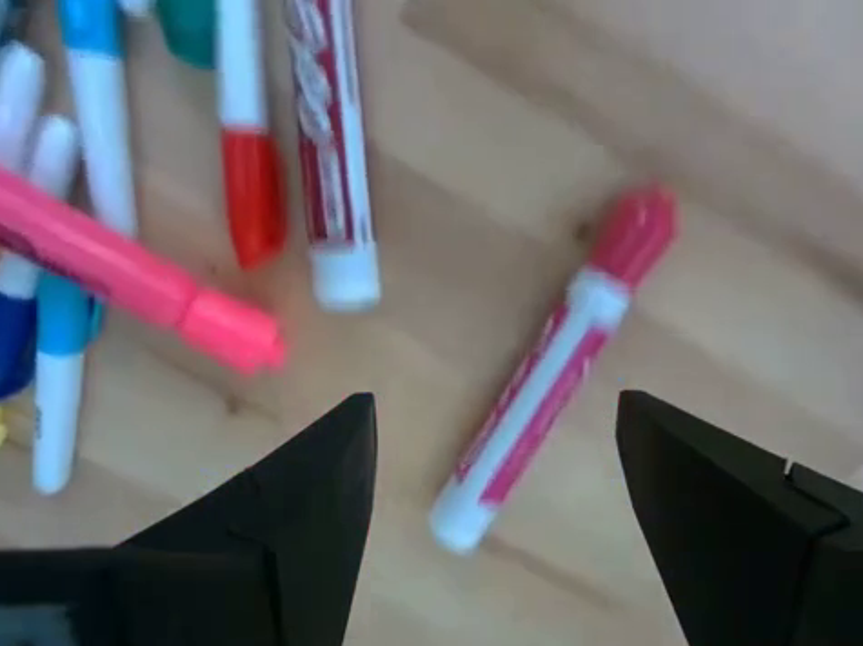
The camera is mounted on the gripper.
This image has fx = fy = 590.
Along the tool's pointing axis, how far past the tip is the pink dry-erase marker near 633,244?
[A] 8.7 cm
[B] 5.8 cm

B

tool tip to the white-and-magenta dry-erase marker near 322,37, in tool frame
[A] right 4.2 cm, then up 7.0 cm, then forward 5.9 cm
[B] left 4.2 cm, then down 7.0 cm, then forward 5.9 cm
[C] right 4.2 cm, then down 7.0 cm, then forward 5.9 cm
[D] left 4.2 cm, then up 7.0 cm, then forward 5.9 cm

D

Compute the lateral displacement of the pink dry-erase marker near 633,244 from the center of the fingertips.
[A] left 3.6 cm
[B] right 3.6 cm

B

wrist cam: the pink dry-erase marker near 633,244 above or below the jaws' center line, how far
[A] down 2.0 cm
[B] up 2.0 cm

B

